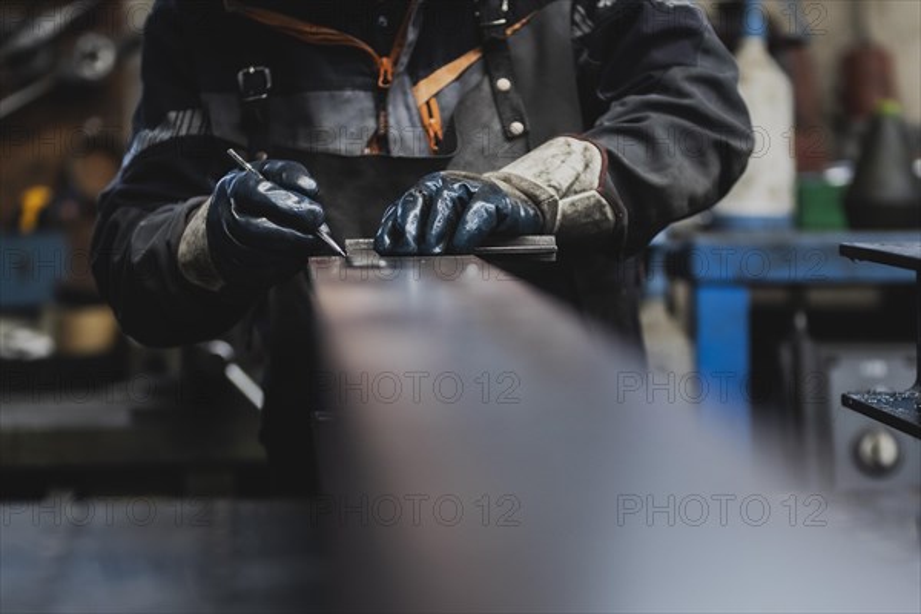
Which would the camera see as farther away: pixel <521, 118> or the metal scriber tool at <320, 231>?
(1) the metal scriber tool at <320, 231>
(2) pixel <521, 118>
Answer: (2)
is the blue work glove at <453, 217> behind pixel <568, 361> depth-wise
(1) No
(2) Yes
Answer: (1)
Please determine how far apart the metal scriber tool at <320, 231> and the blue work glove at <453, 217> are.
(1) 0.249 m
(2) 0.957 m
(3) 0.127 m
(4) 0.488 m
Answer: (3)
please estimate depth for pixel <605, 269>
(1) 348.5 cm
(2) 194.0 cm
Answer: (2)
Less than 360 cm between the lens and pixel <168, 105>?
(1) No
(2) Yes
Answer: (2)
